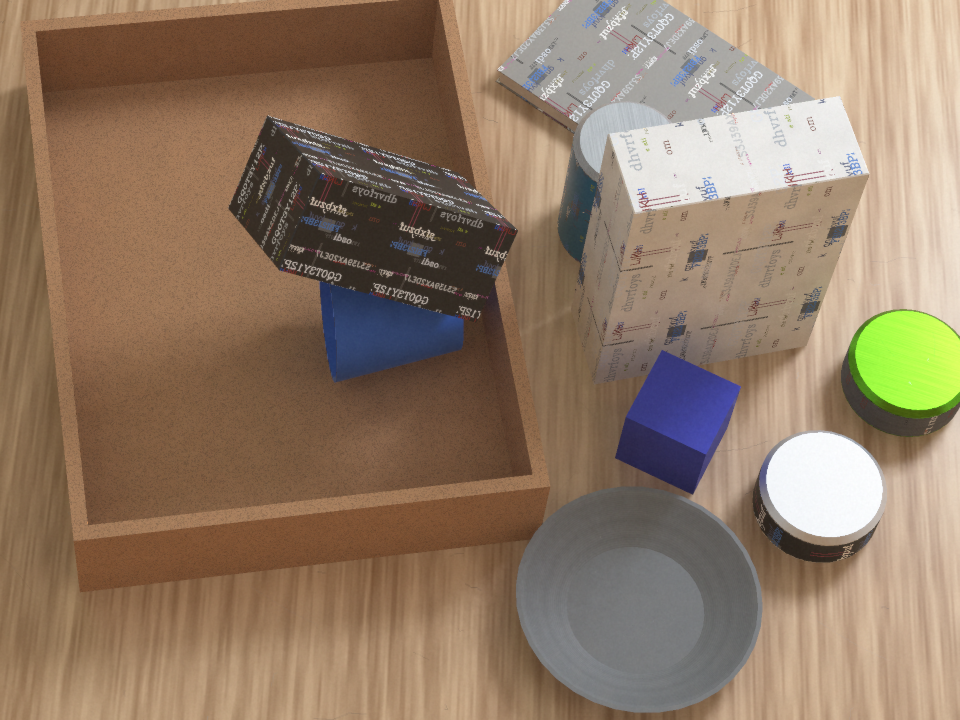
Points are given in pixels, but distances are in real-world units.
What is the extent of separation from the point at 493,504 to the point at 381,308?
0.151 m

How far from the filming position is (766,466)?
175.5 centimetres

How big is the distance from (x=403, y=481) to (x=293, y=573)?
0.098 metres

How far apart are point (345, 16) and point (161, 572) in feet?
1.408

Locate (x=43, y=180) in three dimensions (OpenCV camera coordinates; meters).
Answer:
(-0.290, -0.119, 1.773)

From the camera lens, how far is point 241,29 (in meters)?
1.869

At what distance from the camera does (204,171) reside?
187.2 centimetres

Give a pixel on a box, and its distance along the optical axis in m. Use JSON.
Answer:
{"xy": [371, 220], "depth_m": 1.657}

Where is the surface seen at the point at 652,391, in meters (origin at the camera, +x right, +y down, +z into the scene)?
(0.113, 0.021, 1.749)

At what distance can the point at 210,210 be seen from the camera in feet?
6.091

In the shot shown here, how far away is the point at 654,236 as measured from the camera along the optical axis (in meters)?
1.659

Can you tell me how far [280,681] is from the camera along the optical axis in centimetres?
168.9

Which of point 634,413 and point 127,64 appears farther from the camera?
point 127,64

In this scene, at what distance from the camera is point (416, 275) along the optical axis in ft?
5.541

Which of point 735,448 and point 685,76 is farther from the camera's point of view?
point 685,76

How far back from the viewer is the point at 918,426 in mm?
1796

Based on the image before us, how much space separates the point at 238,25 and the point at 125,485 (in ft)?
1.127
